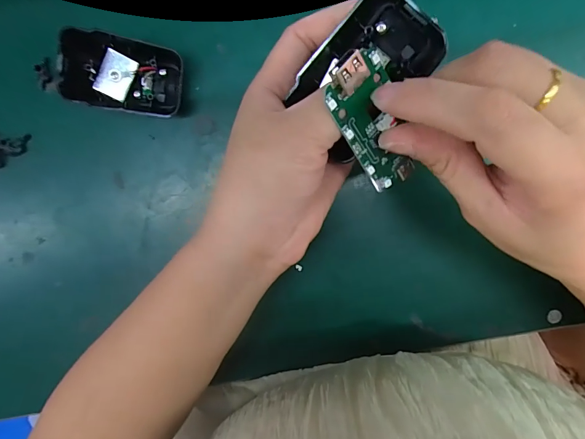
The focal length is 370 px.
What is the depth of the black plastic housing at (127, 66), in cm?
23.3
